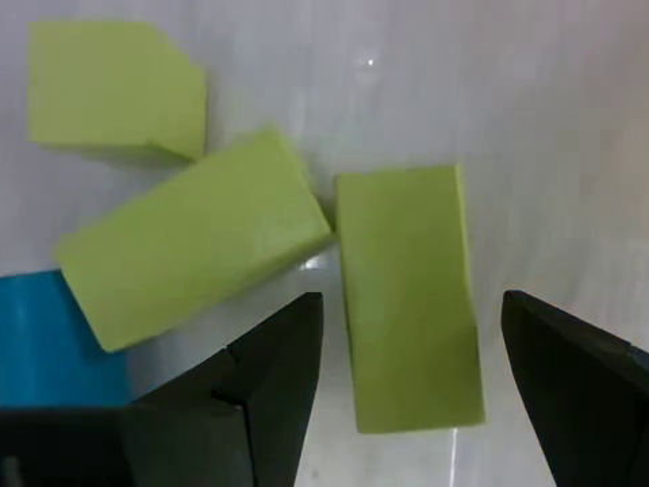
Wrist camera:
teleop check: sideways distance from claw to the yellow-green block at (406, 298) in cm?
left: 0.5 centimeters
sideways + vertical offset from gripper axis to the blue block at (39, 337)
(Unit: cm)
left: 9.3 centimeters / down: 0.3 centimeters
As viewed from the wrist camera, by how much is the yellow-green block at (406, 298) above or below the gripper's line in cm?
up: 0.6 centimeters
